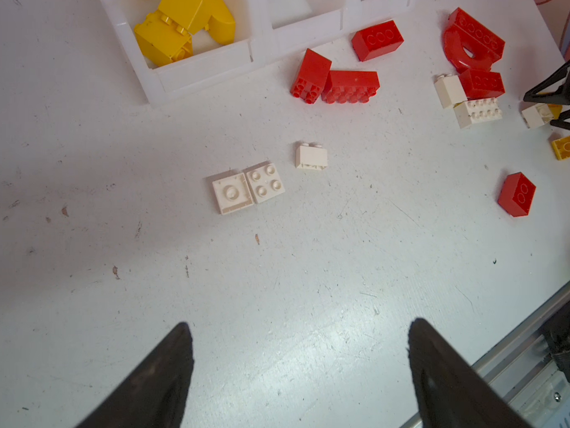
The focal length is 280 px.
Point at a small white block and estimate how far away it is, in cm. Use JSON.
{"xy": [266, 183], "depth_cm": 28.7}
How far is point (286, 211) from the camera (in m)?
0.297
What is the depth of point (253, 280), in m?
0.271
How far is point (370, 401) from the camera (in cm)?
27.9
